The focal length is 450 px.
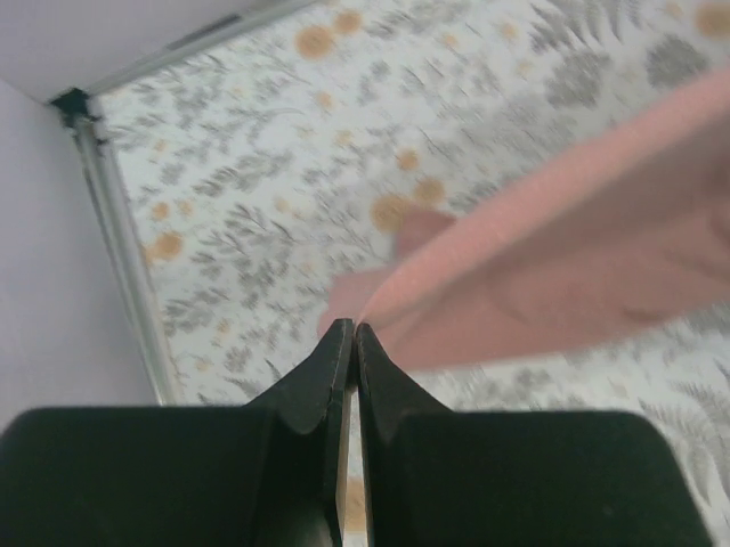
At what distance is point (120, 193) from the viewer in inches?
18.17

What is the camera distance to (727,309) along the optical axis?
0.38m

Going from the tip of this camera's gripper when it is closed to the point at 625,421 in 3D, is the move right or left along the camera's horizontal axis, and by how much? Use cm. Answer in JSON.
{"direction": "right", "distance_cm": 2.2}

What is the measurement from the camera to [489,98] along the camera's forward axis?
0.43 m

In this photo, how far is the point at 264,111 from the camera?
0.46 meters

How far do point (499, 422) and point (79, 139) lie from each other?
1.913 feet

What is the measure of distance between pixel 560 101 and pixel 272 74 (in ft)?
0.94

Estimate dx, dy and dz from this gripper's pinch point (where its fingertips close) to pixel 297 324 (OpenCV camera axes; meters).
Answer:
(-0.054, 0.025, 0.268)

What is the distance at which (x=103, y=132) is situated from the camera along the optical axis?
0.48 metres

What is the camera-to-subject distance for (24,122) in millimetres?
443

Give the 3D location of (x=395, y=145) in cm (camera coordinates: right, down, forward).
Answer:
(3.8, -12.9, 43.5)

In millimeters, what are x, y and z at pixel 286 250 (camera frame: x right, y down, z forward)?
(-66, -26, 430)

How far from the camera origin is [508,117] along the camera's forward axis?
0.43 meters

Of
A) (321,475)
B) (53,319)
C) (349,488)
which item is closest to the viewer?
(321,475)

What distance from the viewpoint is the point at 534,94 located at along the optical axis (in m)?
0.43

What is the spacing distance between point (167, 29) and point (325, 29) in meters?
0.17

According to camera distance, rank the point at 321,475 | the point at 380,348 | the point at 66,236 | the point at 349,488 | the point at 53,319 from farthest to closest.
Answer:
1. the point at 66,236
2. the point at 53,319
3. the point at 380,348
4. the point at 349,488
5. the point at 321,475

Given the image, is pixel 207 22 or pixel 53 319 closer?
pixel 53 319

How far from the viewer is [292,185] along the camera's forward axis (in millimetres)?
439

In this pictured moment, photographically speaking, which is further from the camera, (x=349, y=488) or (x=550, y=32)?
(x=550, y=32)

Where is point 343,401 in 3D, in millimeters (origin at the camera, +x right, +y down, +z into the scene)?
(-2, 23, 82)

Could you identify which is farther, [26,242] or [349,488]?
[26,242]

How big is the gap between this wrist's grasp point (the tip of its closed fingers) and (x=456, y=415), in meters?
0.12

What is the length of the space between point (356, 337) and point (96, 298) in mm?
397

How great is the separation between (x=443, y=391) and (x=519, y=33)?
35.5 cm

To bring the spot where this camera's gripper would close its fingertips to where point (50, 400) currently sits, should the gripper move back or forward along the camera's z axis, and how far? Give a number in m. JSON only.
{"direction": "forward", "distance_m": 0.184}

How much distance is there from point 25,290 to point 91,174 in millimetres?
177
